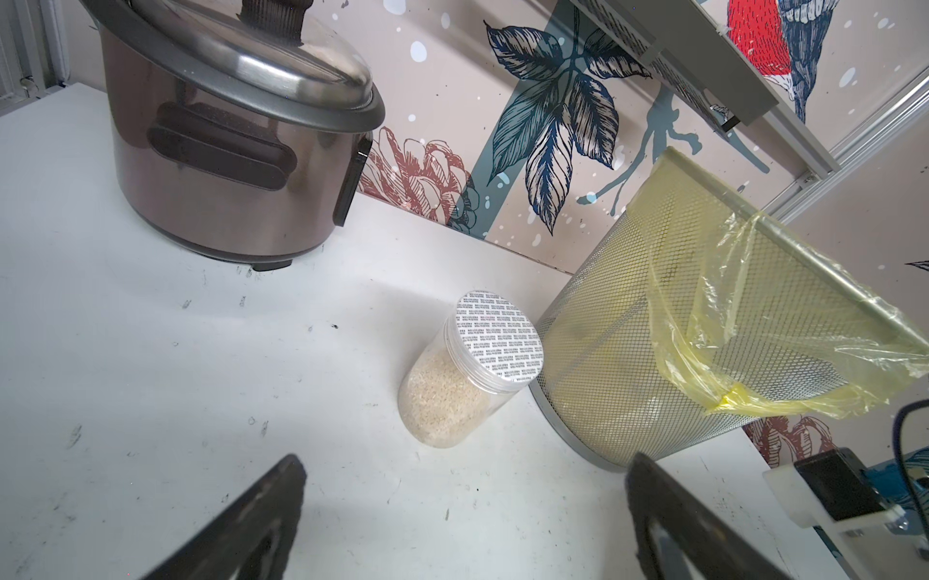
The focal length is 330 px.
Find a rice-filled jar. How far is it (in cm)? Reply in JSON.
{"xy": [479, 361], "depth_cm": 23.0}
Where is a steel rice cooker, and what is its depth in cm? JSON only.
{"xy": [247, 105], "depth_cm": 21.0}
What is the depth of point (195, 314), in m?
0.274
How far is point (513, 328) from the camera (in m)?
0.272
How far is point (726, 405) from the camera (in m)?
0.268
